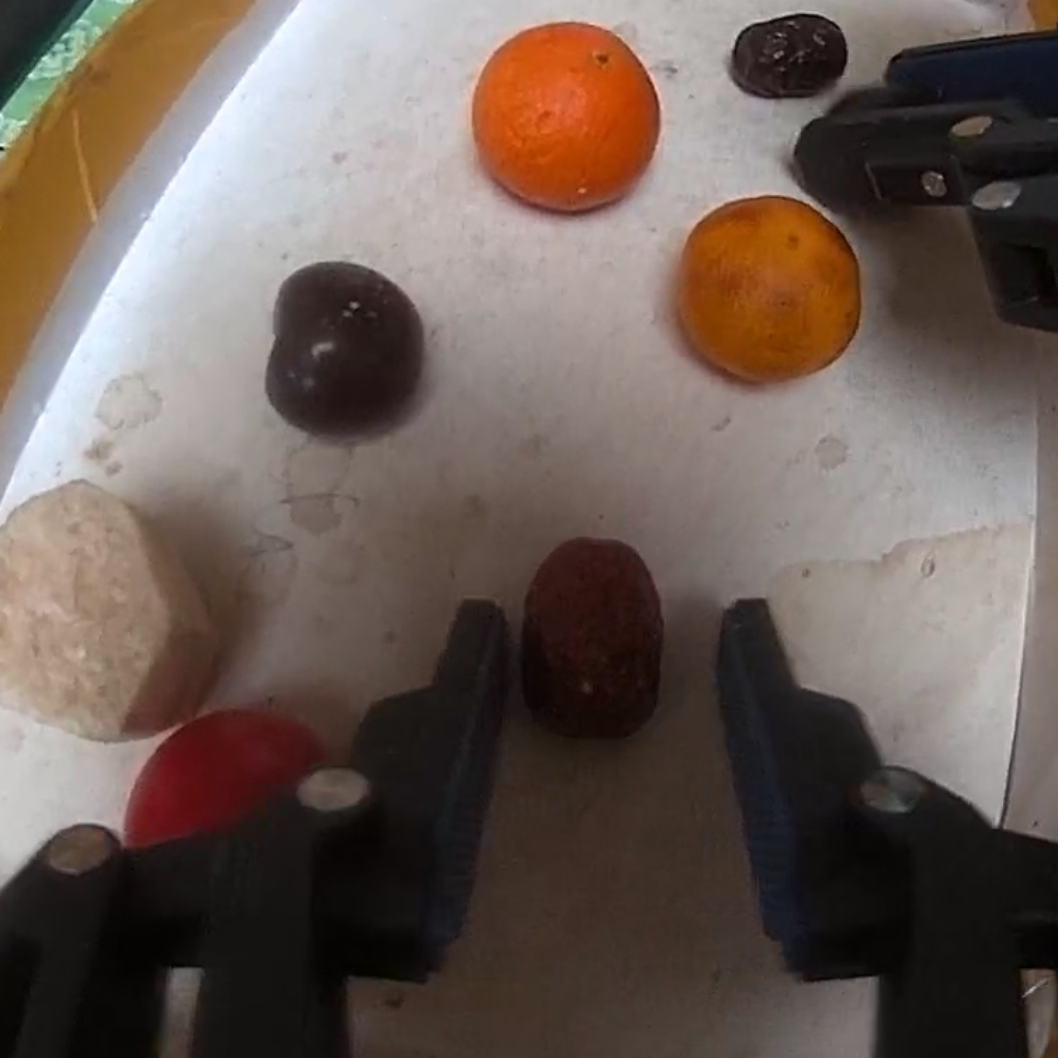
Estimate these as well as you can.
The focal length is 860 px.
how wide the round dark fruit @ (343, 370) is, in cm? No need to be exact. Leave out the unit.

2

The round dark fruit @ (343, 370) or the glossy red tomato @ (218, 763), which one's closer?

glossy red tomato

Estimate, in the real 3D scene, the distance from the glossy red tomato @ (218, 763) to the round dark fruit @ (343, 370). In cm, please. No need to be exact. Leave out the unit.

6

